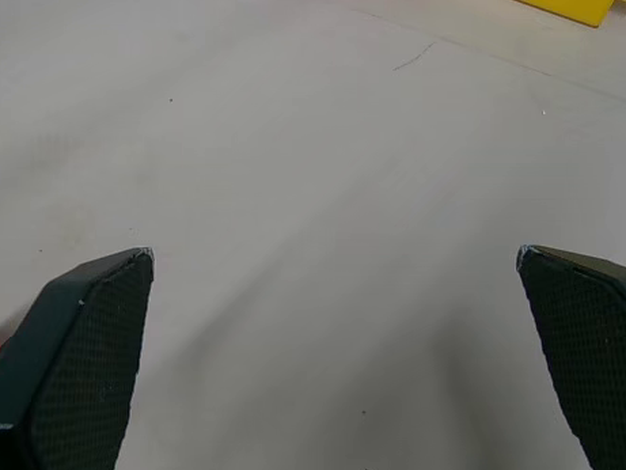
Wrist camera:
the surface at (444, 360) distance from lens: 16 cm
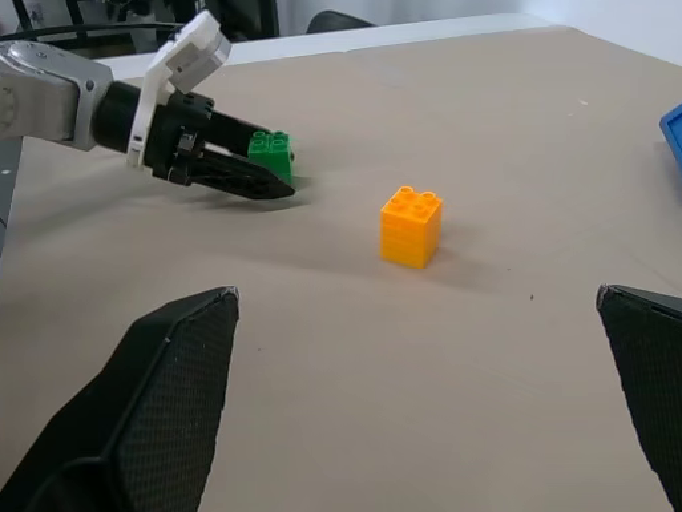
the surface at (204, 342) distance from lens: 8 cm
